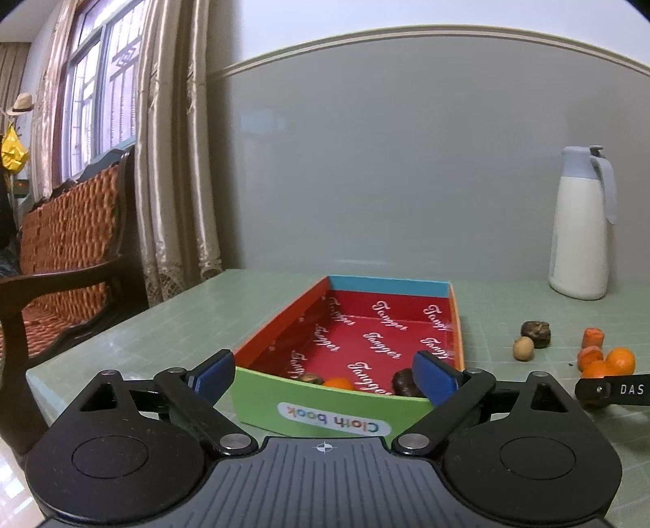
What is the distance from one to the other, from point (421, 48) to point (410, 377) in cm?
64.8

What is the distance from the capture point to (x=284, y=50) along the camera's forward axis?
586 millimetres

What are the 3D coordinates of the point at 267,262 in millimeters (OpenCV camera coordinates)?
(-141, -45, 756)

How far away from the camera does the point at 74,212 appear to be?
0.836 meters

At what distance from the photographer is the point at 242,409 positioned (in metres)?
0.215

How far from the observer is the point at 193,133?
63.8 cm

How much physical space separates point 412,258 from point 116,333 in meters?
0.571

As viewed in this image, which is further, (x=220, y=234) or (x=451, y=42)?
(x=220, y=234)

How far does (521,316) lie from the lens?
0.376m

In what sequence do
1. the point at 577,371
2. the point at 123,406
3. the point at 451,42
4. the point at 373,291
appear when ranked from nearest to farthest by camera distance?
the point at 123,406 < the point at 577,371 < the point at 373,291 < the point at 451,42

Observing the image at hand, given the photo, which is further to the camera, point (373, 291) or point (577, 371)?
point (373, 291)

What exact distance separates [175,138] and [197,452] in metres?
0.784

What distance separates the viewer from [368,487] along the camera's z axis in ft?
0.154

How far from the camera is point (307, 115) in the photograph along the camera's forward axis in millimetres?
619

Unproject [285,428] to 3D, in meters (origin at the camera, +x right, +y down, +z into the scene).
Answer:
(-0.028, 0.109, 0.204)

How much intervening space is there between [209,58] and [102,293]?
0.758 meters

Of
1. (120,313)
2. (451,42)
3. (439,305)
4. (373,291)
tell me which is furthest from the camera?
(120,313)

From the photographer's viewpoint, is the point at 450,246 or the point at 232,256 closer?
the point at 450,246

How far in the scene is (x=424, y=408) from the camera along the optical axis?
0.160 metres

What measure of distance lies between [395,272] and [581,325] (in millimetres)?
402

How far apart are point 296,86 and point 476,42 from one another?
0.430 m

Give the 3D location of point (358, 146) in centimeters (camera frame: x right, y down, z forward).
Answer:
(7.3, -28.7, 60.0)

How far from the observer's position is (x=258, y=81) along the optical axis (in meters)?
0.635
